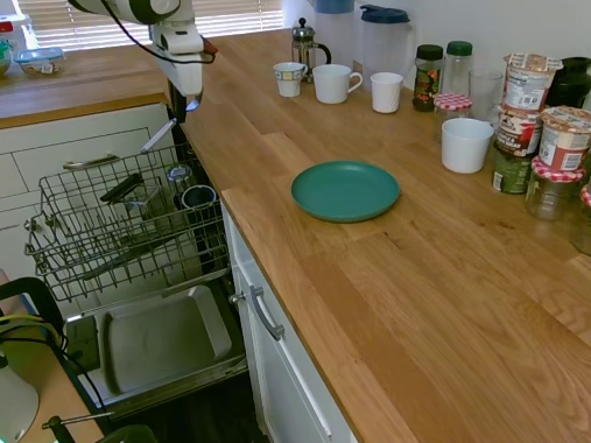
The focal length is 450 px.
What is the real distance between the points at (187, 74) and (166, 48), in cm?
5.5
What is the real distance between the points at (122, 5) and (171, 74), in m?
0.173
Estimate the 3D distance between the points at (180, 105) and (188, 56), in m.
0.146
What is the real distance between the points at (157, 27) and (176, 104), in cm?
16.6
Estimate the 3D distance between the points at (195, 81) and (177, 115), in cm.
14.4
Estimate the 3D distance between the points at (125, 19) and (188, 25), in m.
0.124
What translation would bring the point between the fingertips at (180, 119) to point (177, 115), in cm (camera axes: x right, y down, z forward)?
0.2, -0.4, -1.9
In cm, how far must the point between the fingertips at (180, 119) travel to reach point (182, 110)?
3.1
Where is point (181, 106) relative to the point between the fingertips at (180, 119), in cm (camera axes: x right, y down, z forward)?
1.4, -2.2, -3.1
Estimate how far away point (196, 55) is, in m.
0.839
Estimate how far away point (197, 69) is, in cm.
84.1
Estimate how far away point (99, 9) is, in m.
0.746
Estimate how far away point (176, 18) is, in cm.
82.2
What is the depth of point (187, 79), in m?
0.839
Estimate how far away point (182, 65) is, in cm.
82.4
